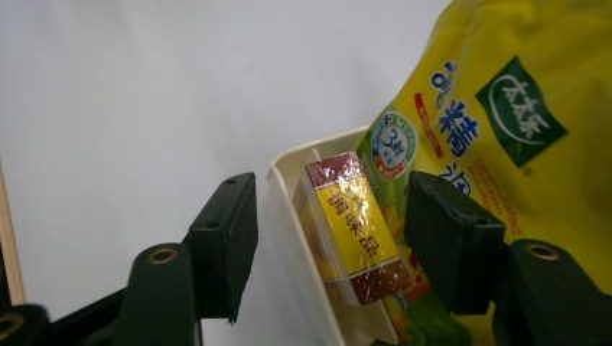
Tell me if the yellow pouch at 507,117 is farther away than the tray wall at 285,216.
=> No.
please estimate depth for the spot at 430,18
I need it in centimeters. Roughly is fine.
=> The depth is 37 centimeters.
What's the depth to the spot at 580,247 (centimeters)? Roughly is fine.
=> That's 9 centimeters.
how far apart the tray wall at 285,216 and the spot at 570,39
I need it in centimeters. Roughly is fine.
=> ~15 centimeters
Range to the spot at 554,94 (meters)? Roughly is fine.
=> Maybe 0.08 meters.
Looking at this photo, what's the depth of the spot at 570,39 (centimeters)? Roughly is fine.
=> It's 8 centimeters away.
